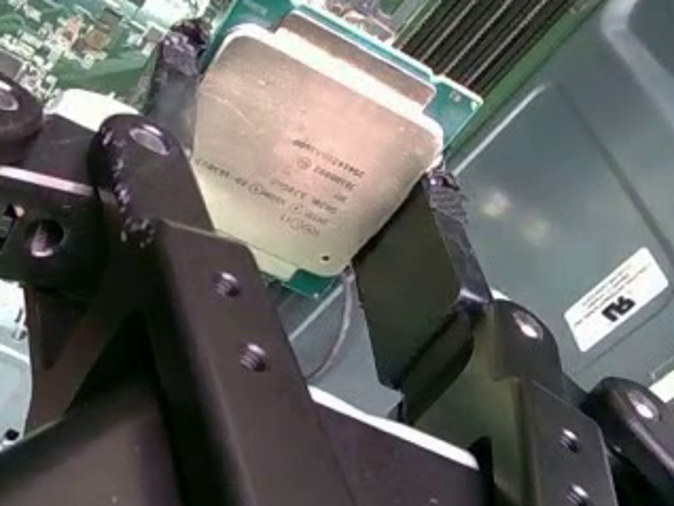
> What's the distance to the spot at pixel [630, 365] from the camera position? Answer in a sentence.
In this image, the depth of the spot at pixel [630, 365] is roughly 8.6 in.
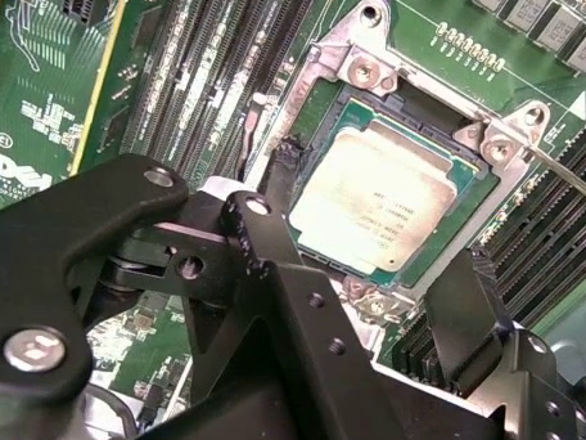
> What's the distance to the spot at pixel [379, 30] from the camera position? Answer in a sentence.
In this image, the depth of the spot at pixel [379, 30] is roughly 5.4 in.
